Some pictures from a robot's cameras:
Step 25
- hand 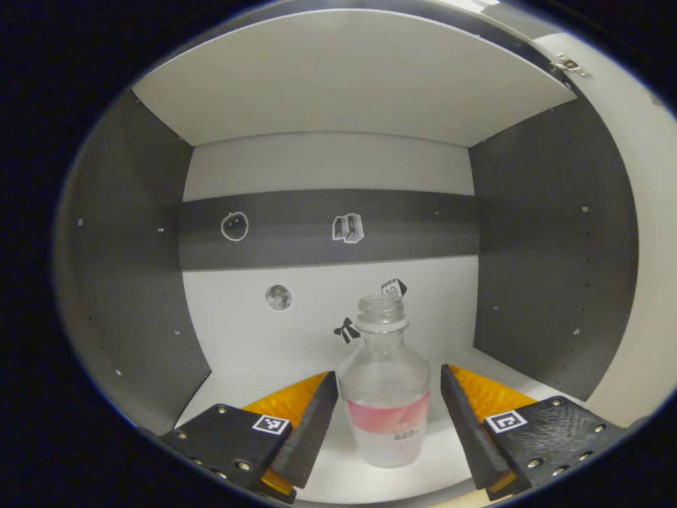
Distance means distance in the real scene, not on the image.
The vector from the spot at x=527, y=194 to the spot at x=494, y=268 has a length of 0.151 m.
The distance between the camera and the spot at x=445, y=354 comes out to 0.347 m.
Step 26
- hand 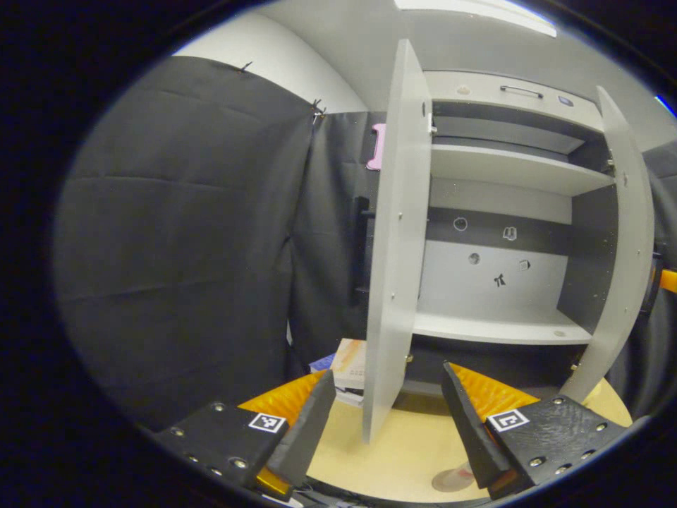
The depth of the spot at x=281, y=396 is 0.108 m.
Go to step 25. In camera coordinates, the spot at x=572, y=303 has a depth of 0.149 m.
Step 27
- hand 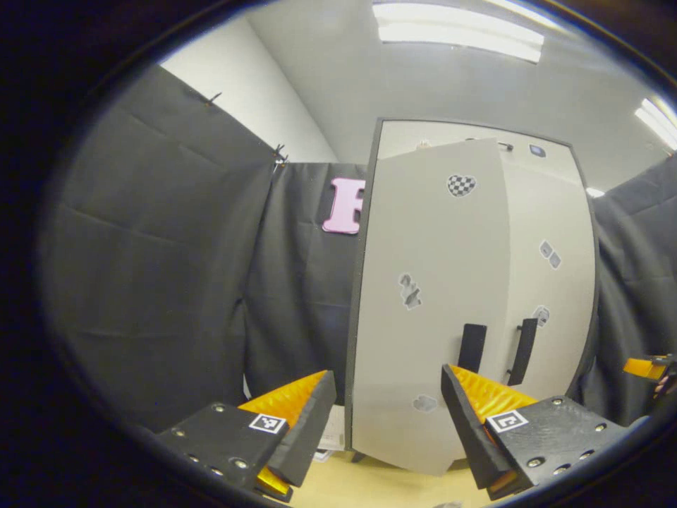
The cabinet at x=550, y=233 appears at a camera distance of 0.294 m.
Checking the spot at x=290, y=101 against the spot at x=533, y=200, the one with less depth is the spot at x=533, y=200.
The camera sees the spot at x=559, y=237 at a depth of 0.284 m.
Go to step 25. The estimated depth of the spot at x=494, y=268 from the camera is 0.305 m.
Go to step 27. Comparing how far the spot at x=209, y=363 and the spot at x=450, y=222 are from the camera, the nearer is the spot at x=450, y=222.
